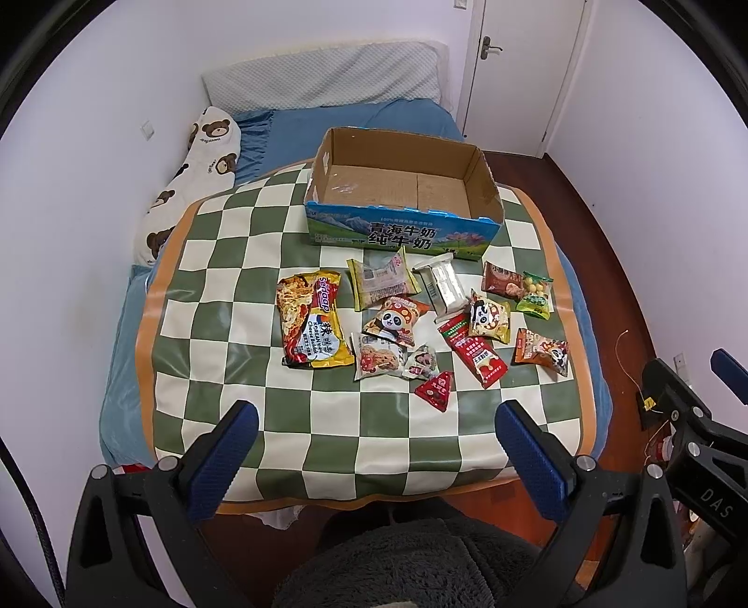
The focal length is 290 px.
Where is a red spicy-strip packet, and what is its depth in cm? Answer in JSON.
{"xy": [476, 353], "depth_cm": 51.4}
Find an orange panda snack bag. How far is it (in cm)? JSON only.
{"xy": [393, 323], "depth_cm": 52.4}
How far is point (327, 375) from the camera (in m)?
0.485
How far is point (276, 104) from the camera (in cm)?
146.0
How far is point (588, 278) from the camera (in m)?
1.550
